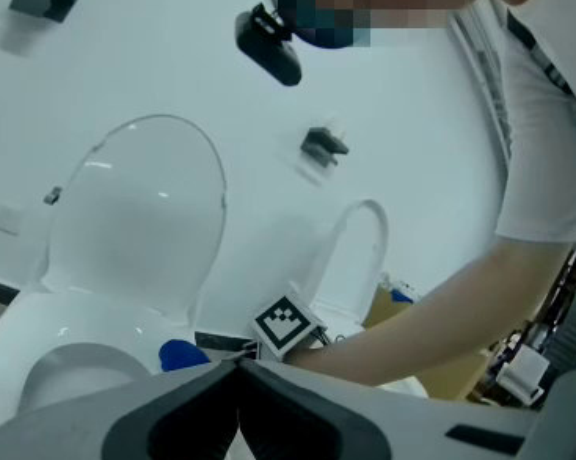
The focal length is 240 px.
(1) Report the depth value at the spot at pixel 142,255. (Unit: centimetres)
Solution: 42.3
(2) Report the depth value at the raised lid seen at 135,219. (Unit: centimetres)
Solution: 41.0
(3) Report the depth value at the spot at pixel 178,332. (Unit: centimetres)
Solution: 41.4
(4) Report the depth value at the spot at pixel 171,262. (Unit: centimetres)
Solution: 46.2
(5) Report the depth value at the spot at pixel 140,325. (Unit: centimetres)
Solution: 36.6
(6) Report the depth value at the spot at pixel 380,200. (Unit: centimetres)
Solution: 134.7
